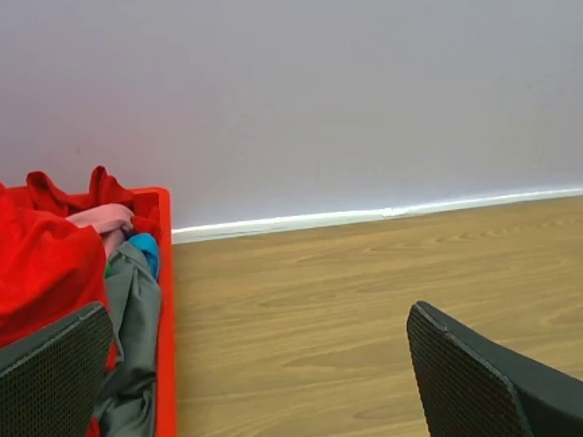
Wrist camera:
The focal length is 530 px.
Input: Which side of the fingers is the cloth at column 108, row 219 on, and how far over?
Output: 16.0 centimetres to the left.
Input: How far ahead along the tool axis is the cloth at column 108, row 219 from the TCP?
Output: 27.3 centimetres.
